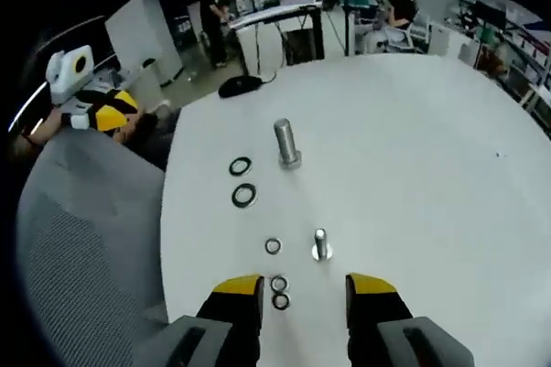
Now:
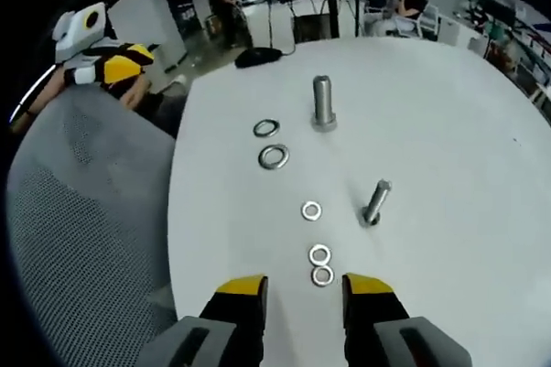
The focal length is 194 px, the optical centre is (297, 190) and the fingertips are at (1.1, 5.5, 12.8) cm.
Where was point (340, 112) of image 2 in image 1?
[306, 147]
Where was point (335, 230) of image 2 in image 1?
[293, 263]
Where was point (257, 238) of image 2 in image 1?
[230, 268]
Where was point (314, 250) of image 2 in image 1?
[275, 279]
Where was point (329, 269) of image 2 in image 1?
[288, 295]
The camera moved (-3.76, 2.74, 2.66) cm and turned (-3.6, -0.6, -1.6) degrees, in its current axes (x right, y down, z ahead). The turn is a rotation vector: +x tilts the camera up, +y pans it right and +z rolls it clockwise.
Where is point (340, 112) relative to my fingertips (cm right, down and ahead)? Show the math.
Match in image 1: (306, 147)
Lens distortion: too large to triangulate
Estimated depth ≈ 24.3 cm
Right of the camera ≈ 5.7 cm
Down from the camera ≈ -10.6 cm
Offset = (right, down, depth) - fingertips = (5.7, -10.6, 24.3) - (1.1, 5.5, 12.8) = (4.6, -16.1, 11.5) cm
If I closed now, would that point be between the fingertips? no
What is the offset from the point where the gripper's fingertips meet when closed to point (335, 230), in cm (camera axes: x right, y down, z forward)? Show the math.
Match in image 1: (293, 263)
Lens distortion: small
Corrected for the turn = (293, 263) rotated by (3.6, 0.6, 1.6) degrees = (293, 249)
Shift in x = 293 - 335 = -42 px
Pixels from centre = 293 - 297 = -4 px
Depth = (focal length × move right - pixels from centre × move ahead) / shift = (194 × (-3.76) - (-4) × 2.66) / (-42) = (-729.44 - (-10.64)) / (-42) = -718.8 / (-42) = 17.1 cm
Right of the camera = (x - centre x) × depth / focal length = (335 - 297) × 17.1 / 194 = 3.3 cm
Down from the camera = (y - centre y) × depth / focal length = (230 - 190) × 17.1 / 194 = 3.5 cm
Offset = (right, down, depth) - fingertips = (3.3, 3.5, 17.1) - (1.1, 5.5, 12.8) = (2.2, -2.0, 4.3) cm
If I closed now, would that point be between the fingertips? no
